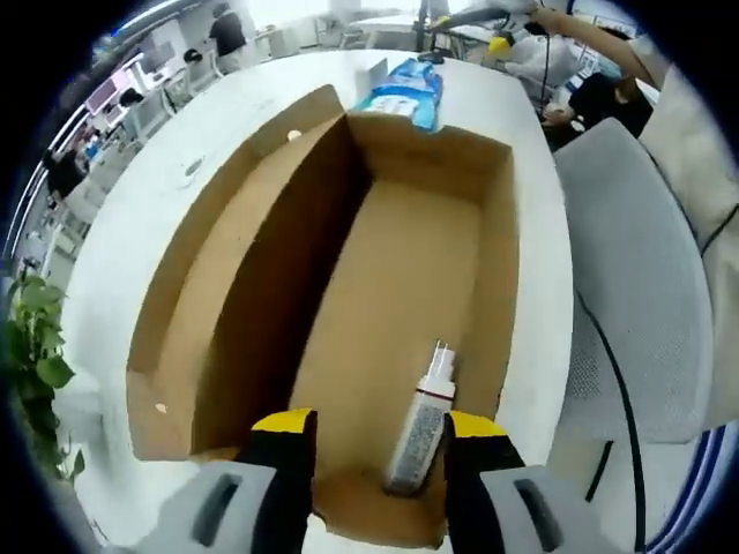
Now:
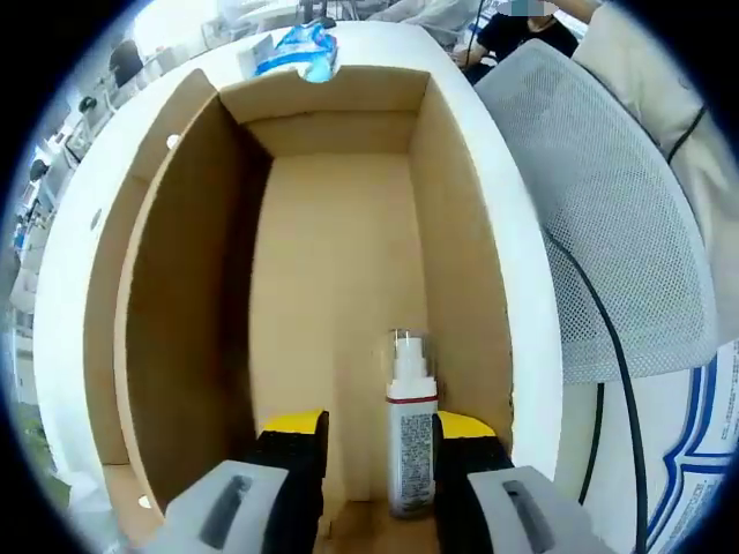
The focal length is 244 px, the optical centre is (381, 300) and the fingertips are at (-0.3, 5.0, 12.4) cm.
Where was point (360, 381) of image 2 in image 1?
[396, 373]
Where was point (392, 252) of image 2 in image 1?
[450, 281]
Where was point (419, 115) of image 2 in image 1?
[496, 179]
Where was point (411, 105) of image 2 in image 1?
[491, 169]
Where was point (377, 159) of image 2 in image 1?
[455, 204]
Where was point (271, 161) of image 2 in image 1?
[372, 180]
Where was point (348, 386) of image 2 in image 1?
[386, 374]
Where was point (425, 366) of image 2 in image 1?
[451, 373]
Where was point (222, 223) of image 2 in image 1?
[324, 219]
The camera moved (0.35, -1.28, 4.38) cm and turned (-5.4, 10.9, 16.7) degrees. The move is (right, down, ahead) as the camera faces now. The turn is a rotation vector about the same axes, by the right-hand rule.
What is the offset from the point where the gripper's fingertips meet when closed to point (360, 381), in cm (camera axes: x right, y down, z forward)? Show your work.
Same point in image 1: (396, 373)
Lens distortion: small
Without the rotation = (396, 373) rotated by (5.4, -10.9, -16.7) degrees = (367, 348)
Parallax in y = 348 − 381 = -33 px
Pixels from centre = 348 − 300 = 48 px
Depth = (focal length × move down − pixels from centre × move ahead) / parallax = (244 × (-1.28) − 48 × 4.38) / (-33) = (-312.32 − 210.24) / (-33) = -522.56 / (-33) = 15.8 cm
Right of the camera ≈ -1.4 cm
Down from the camera ≈ 5.5 cm
From the fingertips = (right, down, depth) − fingertips = (-1.4, 5.5, 15.8) − (-0.3, 5.0, 12.4) = (-1.1, 0.5, 3.4) cm
Between the fingers? no
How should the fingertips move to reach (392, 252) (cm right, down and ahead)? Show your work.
Same point in image 1: (450, 281)
Lens distortion: small
Without the rotation = (450, 281) rotated by (5.4, -10.9, -16.7) degrees = (392, 247)
Parallax in y = 247 − 252 = -5 px, too small to triangulate
Estimated depth ≈ 17.0 cm
Right of the camera = (x − centre x) × depth / focal length = (392 − 381) × 17.0 / 244 = 0.8 cm
Down from the camera = (y − centre y) × depth / focal length = (252 − 300) × 17.0 / 244 = -3.3 cm
From the fingertips = (right, down, depth) − fingertips = (0.8, -3.3, 17.0) − (-0.3, 5.0, 12.4) = (1.1, -8.3, 4.6) cm
Between the fingers? no
